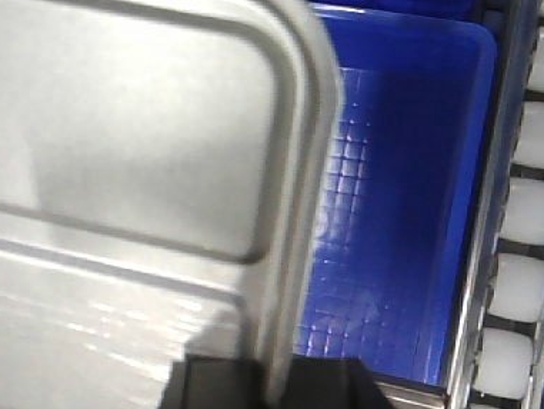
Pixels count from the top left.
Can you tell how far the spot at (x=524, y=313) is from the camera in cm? 33.0
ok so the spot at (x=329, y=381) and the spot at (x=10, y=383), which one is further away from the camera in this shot spot at (x=10, y=383)
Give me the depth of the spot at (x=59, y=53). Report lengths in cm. 13.3
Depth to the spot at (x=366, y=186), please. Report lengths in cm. 52.2
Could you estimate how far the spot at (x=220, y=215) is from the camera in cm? 13.0
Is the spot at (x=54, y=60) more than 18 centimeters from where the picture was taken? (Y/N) N
